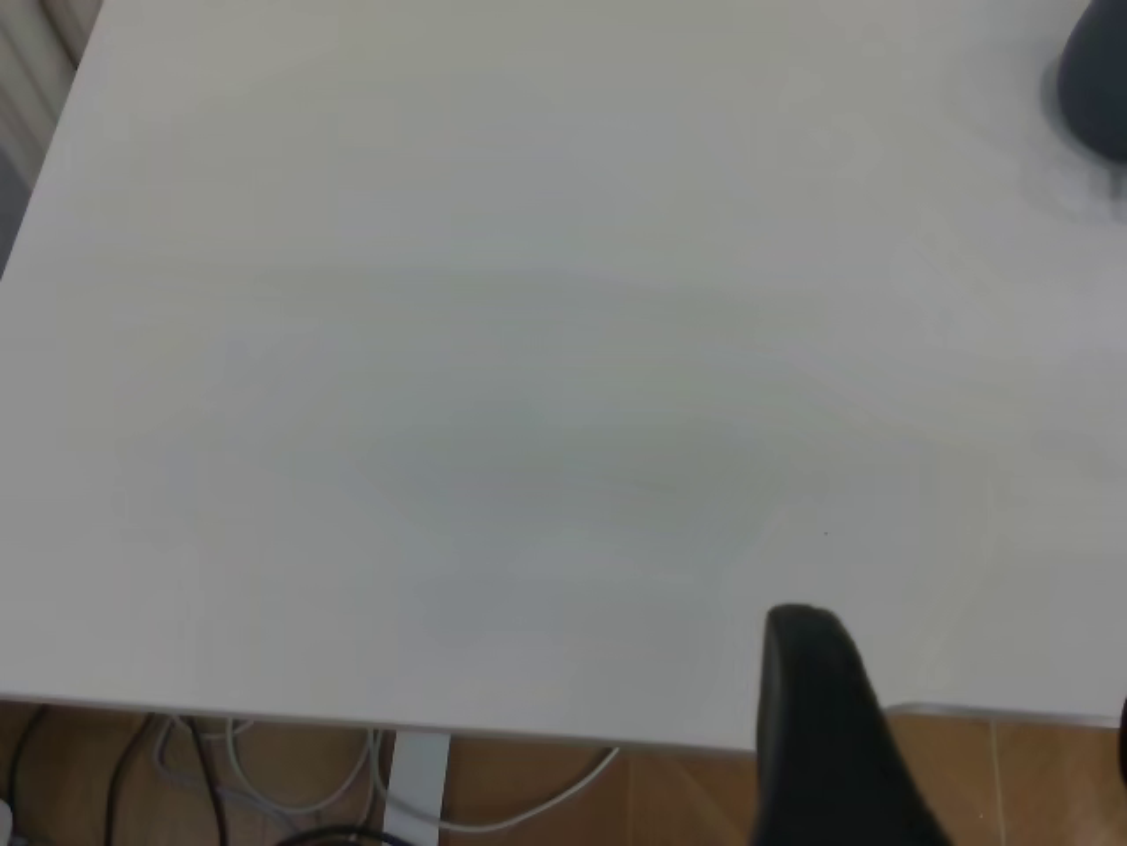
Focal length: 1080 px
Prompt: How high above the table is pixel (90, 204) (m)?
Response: Pixel (90, 204) is 0.000 m above the table.

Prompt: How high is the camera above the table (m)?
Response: The camera is 0.453 m above the table.

